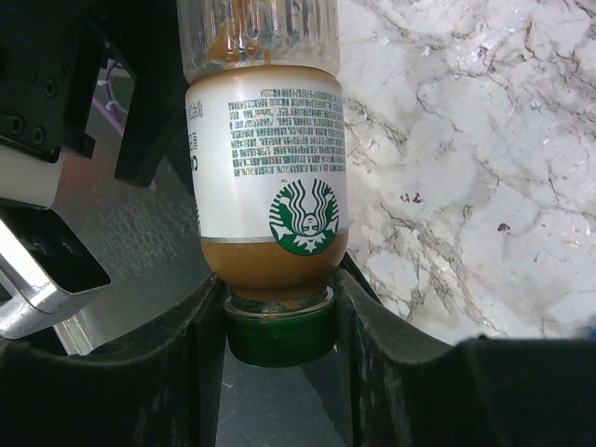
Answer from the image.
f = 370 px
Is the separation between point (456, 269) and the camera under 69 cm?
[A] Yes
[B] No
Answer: [A] Yes
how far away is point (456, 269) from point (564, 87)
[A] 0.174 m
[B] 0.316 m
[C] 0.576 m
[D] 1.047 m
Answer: [A] 0.174 m
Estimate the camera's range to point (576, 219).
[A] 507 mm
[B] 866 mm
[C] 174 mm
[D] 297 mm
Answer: [D] 297 mm
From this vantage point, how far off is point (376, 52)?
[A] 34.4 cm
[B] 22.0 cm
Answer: [A] 34.4 cm
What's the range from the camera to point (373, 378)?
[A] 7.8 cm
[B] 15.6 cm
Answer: [A] 7.8 cm
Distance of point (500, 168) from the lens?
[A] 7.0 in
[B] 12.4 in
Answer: [B] 12.4 in
